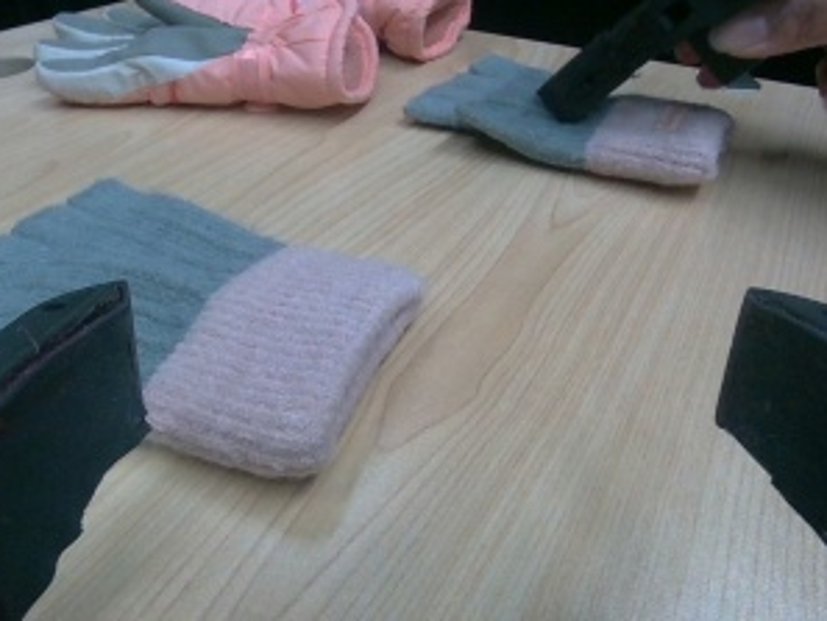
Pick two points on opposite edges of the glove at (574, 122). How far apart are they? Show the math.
Actual size ≈ 15.3 cm
Edge pixels: (433, 88), (720, 158)
Size in pixels = √((720 - 433)² + (158 - 88)²) = 295 px
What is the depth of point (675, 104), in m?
0.300
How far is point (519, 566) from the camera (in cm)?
13.2
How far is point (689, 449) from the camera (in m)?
0.156
